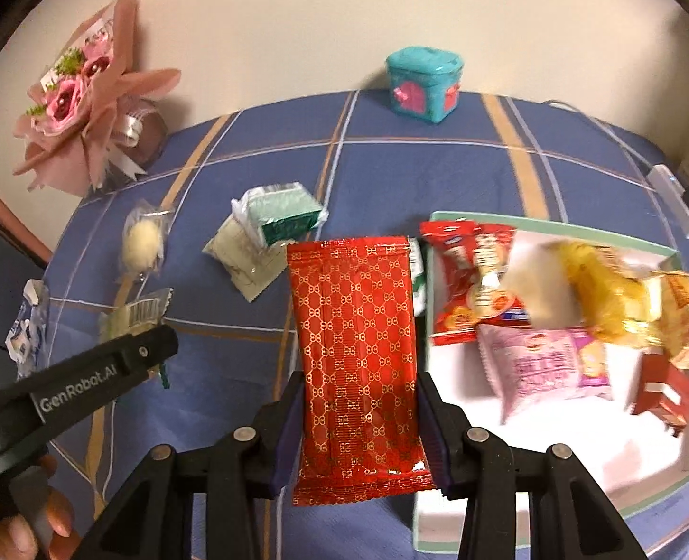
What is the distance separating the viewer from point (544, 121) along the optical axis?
302 mm

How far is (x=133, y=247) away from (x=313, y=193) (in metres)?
0.205

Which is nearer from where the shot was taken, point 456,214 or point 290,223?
point 456,214

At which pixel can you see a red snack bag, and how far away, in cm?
[475, 281], 16.5 cm

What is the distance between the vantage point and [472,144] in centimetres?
28.6

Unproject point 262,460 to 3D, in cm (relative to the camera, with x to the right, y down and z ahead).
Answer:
(-2.3, 4.8, 6.5)

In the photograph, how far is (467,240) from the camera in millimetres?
174

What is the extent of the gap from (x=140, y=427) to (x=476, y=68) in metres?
0.607

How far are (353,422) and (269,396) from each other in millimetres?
114

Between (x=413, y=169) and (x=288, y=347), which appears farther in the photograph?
(x=413, y=169)

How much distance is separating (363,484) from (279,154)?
1.122ft

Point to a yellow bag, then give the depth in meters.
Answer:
[603, 291], 0.133 meters

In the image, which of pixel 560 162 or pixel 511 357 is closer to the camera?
pixel 511 357

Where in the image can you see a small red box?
(660,390)

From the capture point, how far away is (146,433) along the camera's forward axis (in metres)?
0.192

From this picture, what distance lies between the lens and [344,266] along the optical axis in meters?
0.111

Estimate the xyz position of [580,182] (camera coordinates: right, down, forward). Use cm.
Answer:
(26.6, -11.8, 24.0)

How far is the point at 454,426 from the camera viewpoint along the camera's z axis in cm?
7.5

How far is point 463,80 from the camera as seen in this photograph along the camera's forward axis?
34.4 cm

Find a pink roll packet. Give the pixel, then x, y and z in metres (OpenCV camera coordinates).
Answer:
[551,362], at (0.122, 0.046, 0.136)

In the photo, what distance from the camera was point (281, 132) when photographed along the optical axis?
35.5 centimetres

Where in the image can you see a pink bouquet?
[86,96]
